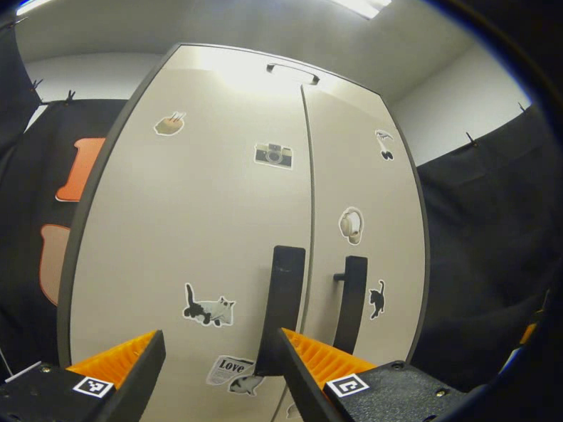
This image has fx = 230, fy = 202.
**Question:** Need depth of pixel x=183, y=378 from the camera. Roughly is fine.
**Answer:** It's about 7 in away.

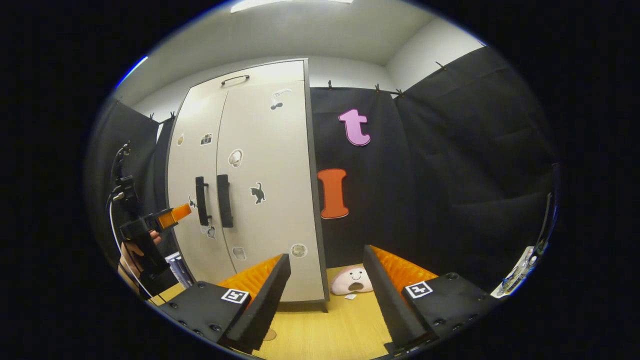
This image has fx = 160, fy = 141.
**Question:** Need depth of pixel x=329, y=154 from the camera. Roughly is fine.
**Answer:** It's about 36 in away.

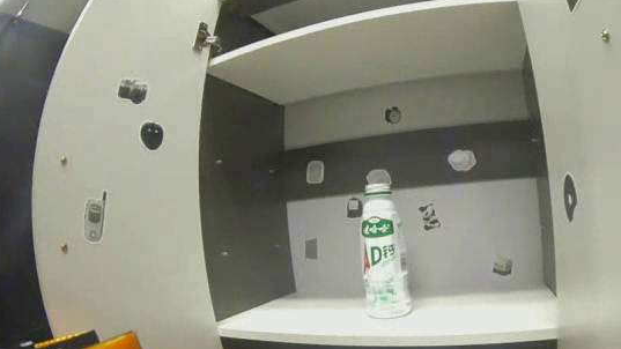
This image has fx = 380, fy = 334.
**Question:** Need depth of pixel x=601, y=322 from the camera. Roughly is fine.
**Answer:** It's about 7 in away.

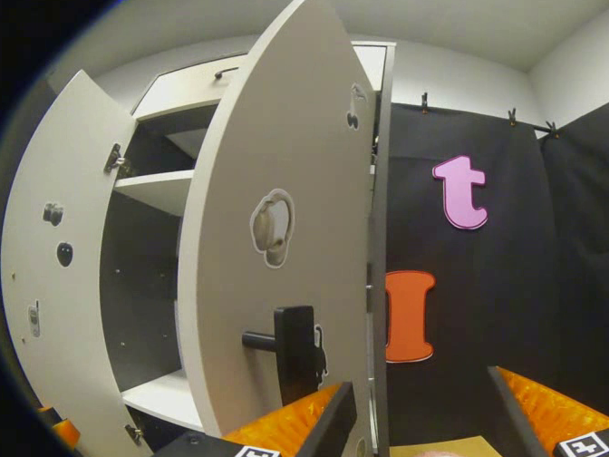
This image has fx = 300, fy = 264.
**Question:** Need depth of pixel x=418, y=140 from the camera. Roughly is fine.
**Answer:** It's about 35 in away.

